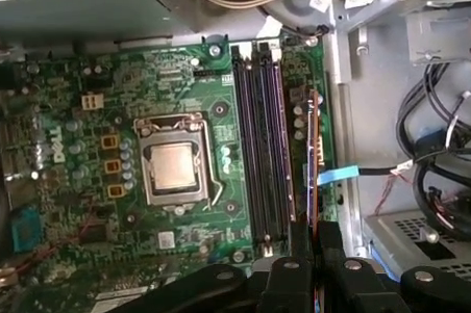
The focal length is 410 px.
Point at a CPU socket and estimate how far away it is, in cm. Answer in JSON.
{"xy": [174, 141], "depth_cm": 30.2}
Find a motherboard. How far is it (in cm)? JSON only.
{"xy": [130, 188], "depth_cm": 30.1}
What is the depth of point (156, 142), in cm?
30.1
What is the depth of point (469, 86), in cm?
33.5
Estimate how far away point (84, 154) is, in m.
0.30
